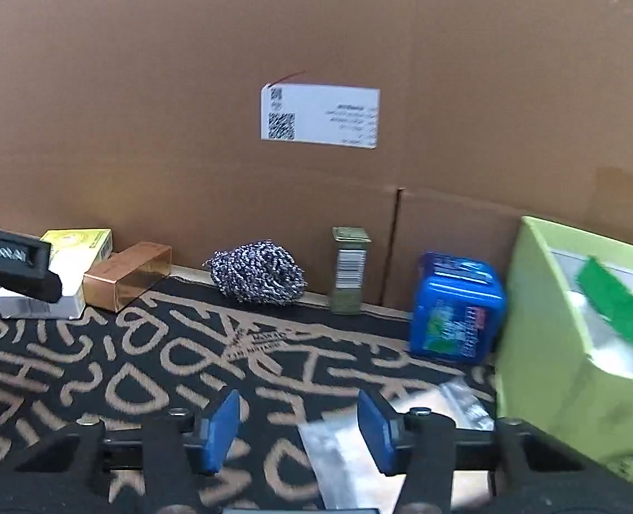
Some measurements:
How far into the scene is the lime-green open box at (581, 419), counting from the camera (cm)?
12.7
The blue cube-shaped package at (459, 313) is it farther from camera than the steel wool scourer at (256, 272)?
No
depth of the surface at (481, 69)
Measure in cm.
23.4
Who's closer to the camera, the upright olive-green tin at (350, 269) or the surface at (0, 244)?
surface at (0, 244)
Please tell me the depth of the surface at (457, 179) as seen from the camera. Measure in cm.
26.8
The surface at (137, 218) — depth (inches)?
13.2
